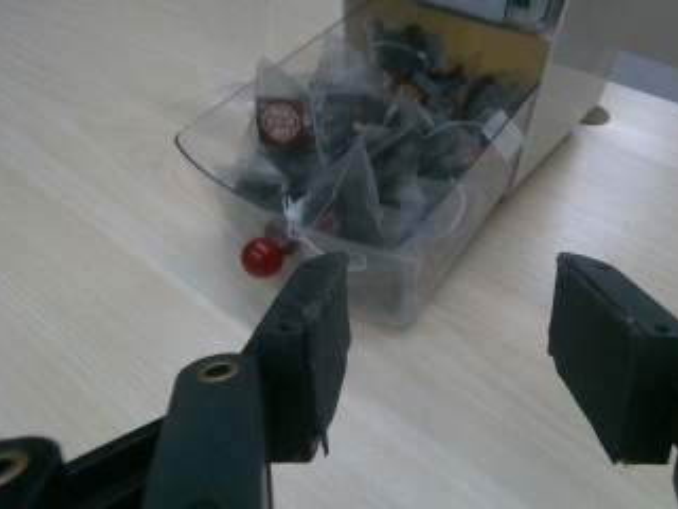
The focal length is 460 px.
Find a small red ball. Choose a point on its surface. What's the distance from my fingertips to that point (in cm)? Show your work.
Where the fingertips would meet: at (444, 289), depth ≈ 11.2 cm
Small red ball: at (261, 255), depth ≈ 18.9 cm
Forward = object depth - fingertip depth = 18.9 - 11.2 = 7.7 cm
Right of the fingertips ≈ -6.9 cm
Down from the fingertips ≈ -0.8 cm
Total distance = √(forward² + right² + down²) = √(7.7² + (-6.9)² + (-0.8)²) = 10.4 cm
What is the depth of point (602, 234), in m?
0.276
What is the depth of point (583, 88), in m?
0.286
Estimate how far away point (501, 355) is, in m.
0.208
